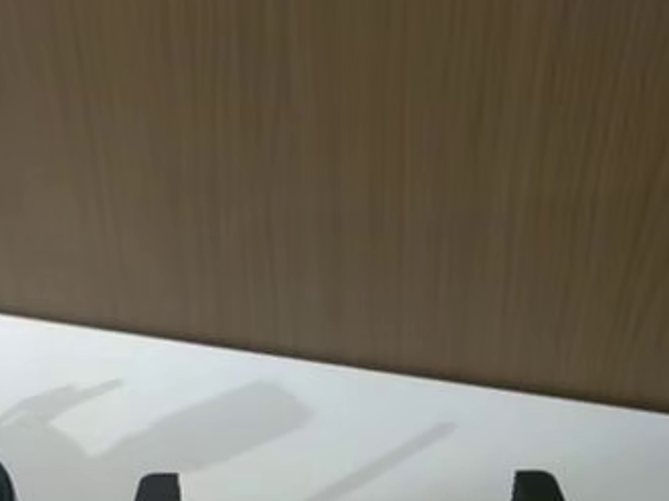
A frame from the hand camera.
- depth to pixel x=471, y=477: 37 centimetres
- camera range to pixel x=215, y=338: 48 centimetres
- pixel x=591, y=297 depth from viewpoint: 40 centimetres
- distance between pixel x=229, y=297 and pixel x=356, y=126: 13 centimetres
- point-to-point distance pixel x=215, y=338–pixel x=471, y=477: 19 centimetres
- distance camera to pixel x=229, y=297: 47 centimetres
